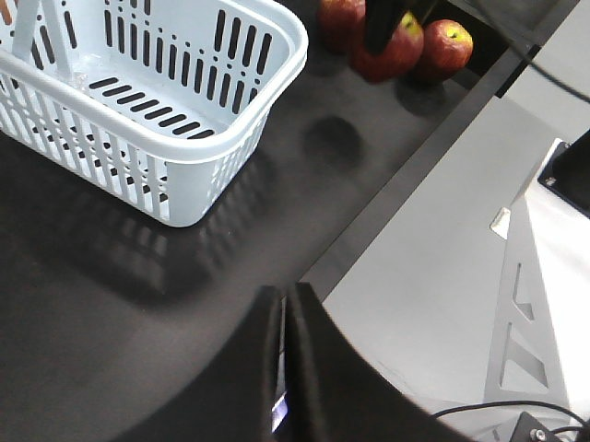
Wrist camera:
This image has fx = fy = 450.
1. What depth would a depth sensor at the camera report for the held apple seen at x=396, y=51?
48.9 centimetres.
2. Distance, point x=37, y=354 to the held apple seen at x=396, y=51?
43.7 centimetres.
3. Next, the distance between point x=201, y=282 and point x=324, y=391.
36.0 centimetres.
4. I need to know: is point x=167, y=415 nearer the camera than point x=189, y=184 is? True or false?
True.
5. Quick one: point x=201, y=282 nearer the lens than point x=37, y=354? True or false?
False.
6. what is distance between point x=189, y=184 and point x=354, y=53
26.6 centimetres.
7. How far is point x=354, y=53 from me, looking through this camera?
51.6 centimetres.
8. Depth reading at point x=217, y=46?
63.2 centimetres.
